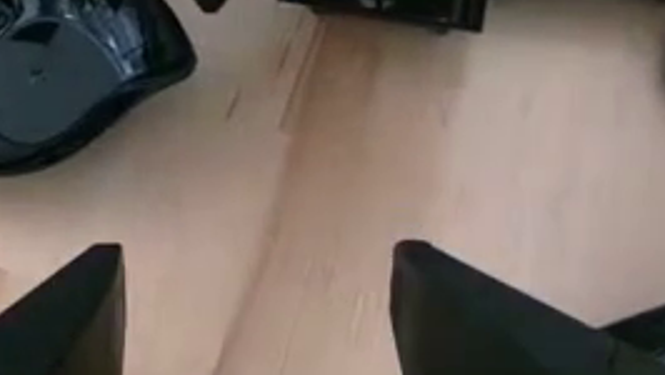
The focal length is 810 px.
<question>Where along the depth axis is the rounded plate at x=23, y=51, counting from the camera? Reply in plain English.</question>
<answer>Judging by eye, the rounded plate at x=23, y=51 is 9.7 inches from the camera.</answer>
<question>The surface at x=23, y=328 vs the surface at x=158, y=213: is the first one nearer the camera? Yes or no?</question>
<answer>Yes</answer>
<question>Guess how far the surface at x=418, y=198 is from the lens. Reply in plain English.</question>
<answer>The surface at x=418, y=198 sits 9.5 inches from the camera.</answer>
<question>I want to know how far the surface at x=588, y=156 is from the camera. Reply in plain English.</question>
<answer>The range from the camera to the surface at x=588, y=156 is 9.7 inches.</answer>
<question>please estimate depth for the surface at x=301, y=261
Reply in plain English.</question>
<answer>The surface at x=301, y=261 appears at a camera distance of 9.1 inches.</answer>
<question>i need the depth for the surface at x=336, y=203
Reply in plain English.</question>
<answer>The distance between the camera and the surface at x=336, y=203 comes out to 9.4 inches.</answer>
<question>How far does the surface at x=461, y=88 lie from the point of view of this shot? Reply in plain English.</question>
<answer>In camera coordinates, the surface at x=461, y=88 has a depth of 10.1 inches.</answer>
